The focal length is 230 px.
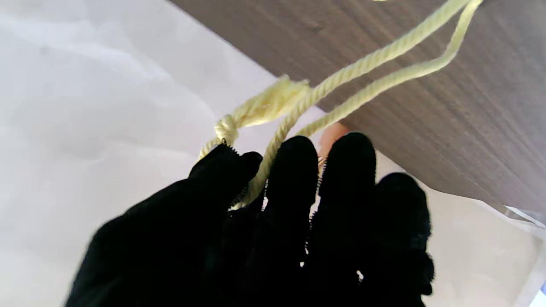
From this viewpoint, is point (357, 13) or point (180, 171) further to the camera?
point (180, 171)

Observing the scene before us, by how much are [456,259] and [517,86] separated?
40.7 cm

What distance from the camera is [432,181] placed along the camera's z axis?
0.404 metres

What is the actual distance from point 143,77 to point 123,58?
0.032m

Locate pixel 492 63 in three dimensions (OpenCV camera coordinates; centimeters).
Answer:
(15.9, -7.1, 16.0)

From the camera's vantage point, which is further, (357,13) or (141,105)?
(141,105)

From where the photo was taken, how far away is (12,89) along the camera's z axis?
271 millimetres

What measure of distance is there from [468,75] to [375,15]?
0.286 feet

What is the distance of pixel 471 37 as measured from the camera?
0.151m

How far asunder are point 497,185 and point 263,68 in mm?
356

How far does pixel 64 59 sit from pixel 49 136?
0.316 ft

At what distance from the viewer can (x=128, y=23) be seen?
294 mm

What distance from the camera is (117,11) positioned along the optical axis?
0.290m

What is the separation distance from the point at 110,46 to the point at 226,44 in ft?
0.476

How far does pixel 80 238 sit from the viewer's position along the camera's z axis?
0.290m

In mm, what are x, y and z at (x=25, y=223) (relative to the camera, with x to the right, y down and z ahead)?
(-286, 69, 273)

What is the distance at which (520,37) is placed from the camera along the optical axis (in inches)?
5.36

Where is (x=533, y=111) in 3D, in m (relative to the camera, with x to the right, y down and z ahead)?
(0.209, -0.042, 0.177)

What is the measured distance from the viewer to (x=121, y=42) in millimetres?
292

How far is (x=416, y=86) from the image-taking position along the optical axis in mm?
223

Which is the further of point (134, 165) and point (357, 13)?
point (134, 165)
